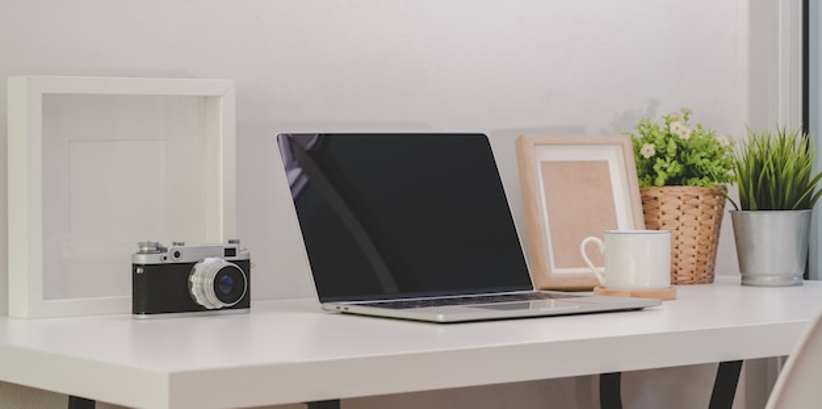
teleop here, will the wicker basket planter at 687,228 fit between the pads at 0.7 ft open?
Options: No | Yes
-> Yes
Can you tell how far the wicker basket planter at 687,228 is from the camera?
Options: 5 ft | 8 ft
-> 8 ft
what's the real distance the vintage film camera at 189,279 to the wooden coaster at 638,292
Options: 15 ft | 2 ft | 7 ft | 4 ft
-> 2 ft
